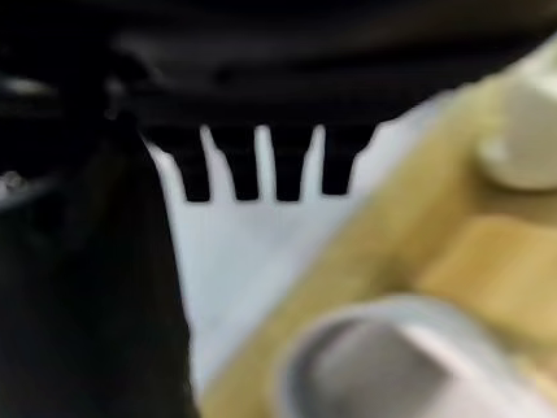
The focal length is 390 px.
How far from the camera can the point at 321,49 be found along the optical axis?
5.4 centimetres

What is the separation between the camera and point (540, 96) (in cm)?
19.2

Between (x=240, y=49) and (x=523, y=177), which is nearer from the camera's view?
(x=240, y=49)

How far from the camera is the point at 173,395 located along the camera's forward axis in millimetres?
74

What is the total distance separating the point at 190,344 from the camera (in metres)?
0.081

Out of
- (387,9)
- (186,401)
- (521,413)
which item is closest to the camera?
(387,9)

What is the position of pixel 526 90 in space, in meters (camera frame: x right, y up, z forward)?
(0.128, 0.061, 0.199)

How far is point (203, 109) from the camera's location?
6.8 cm

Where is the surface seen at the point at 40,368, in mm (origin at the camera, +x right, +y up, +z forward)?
(-33, -22, 55)

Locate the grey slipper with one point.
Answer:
[417,413]

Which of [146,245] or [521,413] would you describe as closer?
[146,245]

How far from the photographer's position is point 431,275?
10.50 inches

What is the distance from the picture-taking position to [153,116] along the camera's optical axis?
0.225 ft

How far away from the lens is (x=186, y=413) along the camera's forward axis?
80 mm

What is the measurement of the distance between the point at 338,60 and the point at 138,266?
43mm

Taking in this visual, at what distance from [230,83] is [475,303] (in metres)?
0.219

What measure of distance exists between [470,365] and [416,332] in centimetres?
3.3

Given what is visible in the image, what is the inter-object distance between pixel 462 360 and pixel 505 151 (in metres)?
0.137
